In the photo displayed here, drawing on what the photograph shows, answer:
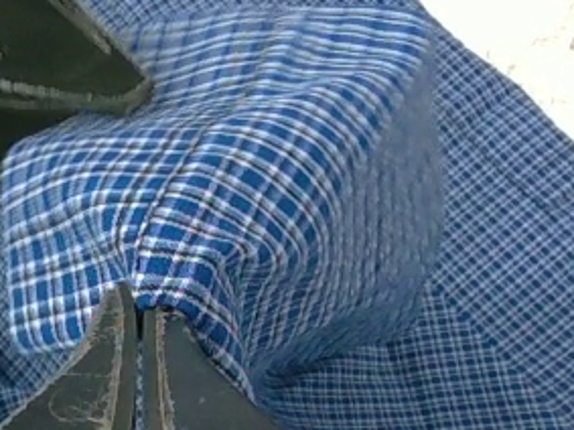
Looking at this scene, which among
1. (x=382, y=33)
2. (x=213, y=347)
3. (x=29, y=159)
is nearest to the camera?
(x=213, y=347)

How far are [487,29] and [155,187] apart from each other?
0.39 m

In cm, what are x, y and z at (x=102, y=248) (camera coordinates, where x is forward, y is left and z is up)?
(15.2, 3.6, -0.7)

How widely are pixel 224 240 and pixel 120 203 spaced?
22 millimetres

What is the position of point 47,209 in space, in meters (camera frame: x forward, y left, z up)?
(0.162, 0.050, 0.001)

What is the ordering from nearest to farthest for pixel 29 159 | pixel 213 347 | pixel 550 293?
1. pixel 213 347
2. pixel 29 159
3. pixel 550 293

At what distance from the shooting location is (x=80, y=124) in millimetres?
184

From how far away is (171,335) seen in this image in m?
0.12

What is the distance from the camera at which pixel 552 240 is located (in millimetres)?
427

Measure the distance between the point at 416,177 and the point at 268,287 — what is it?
0.223 feet

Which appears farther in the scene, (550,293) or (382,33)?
(550,293)

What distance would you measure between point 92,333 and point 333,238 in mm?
75

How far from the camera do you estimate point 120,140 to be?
0.17m

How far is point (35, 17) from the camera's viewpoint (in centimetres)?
19.2

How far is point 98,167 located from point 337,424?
0.28 metres

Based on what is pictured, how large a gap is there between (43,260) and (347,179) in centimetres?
7.1

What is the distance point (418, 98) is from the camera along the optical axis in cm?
20.5

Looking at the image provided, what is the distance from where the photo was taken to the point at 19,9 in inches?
7.56

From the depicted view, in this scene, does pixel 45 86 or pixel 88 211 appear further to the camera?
pixel 45 86

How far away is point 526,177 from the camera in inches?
17.35

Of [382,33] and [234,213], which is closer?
[234,213]

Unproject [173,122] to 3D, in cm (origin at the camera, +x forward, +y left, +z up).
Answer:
(17.4, 2.5, 2.0)

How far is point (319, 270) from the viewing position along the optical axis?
181 mm
